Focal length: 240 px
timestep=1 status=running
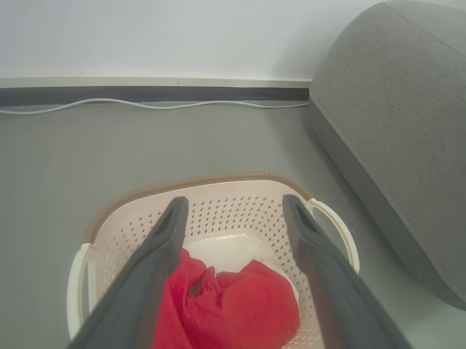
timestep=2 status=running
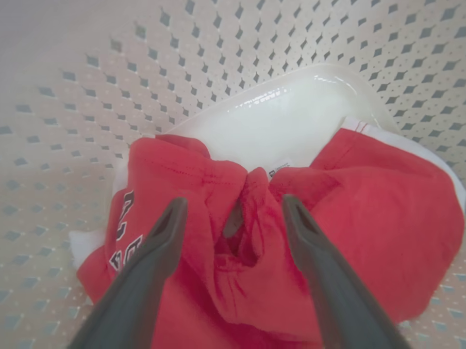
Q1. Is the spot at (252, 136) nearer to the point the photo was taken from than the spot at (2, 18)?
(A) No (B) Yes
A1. A

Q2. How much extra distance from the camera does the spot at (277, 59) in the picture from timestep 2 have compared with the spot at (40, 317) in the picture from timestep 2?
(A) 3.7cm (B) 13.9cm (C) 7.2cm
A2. C

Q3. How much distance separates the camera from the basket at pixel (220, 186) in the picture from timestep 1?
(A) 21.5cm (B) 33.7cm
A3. B

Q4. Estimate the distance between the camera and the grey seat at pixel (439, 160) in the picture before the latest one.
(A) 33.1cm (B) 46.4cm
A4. A

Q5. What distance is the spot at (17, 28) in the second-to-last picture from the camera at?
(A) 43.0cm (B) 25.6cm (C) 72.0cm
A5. A

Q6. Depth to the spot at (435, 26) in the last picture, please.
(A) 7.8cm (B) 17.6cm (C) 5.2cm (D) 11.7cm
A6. D

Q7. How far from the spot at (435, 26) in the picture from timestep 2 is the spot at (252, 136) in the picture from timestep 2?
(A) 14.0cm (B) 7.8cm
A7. A

